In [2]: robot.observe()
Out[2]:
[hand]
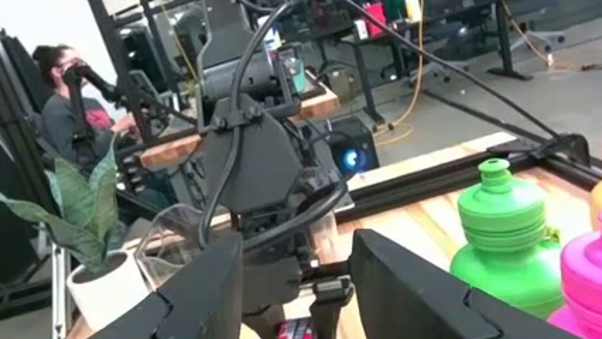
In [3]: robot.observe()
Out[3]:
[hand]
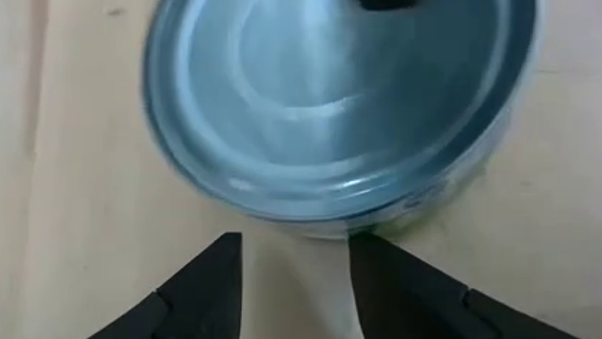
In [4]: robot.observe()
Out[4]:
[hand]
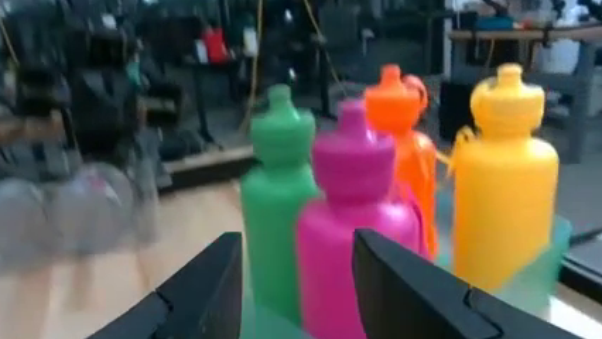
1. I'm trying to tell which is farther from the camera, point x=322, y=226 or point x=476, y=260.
point x=476, y=260
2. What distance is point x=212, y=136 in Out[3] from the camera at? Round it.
11 cm
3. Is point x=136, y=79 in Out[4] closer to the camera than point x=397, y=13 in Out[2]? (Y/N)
Y
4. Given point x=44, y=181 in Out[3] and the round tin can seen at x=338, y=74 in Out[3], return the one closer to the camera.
the round tin can seen at x=338, y=74 in Out[3]
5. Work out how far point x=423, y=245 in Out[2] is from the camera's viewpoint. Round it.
59 cm
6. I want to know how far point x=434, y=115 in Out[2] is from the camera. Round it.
377 cm
